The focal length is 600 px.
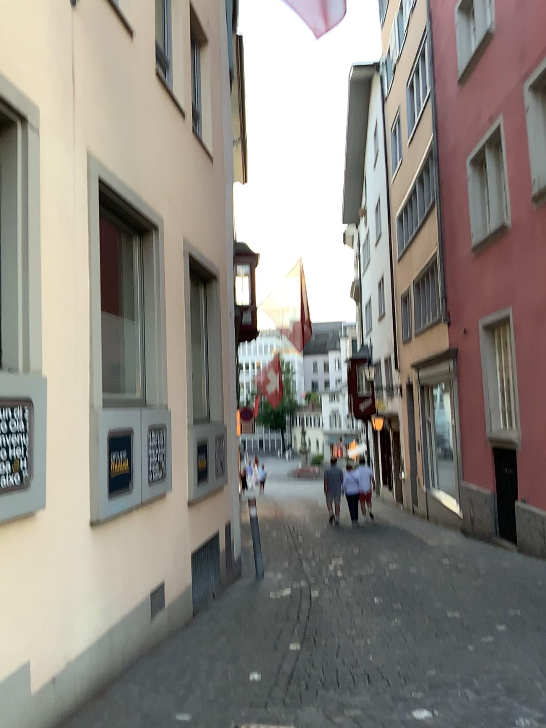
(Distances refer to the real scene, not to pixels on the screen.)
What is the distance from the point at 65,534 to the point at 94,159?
245 centimetres

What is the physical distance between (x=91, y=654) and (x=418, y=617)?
2577 millimetres

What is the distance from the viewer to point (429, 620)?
15.7 feet

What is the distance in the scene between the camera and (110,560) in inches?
161

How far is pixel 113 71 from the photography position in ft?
15.2

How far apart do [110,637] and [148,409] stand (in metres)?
1.72

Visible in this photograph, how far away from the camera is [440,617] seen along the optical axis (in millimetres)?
4820

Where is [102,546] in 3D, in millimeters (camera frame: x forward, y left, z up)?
(3955, 1113, -1247)

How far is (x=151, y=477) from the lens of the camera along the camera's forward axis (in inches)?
191

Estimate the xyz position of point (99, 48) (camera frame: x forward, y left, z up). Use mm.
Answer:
(4332, 1239, 2214)

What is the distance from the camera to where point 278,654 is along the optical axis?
438 cm

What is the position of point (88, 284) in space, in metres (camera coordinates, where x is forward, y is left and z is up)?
(3.86, 1.18, 0.46)

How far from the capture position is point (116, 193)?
4.52 metres

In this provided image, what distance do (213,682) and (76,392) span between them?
6.87ft

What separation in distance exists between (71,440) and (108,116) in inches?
95.2

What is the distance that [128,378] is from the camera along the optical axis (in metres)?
4.76

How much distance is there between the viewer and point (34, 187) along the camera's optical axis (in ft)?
10.8
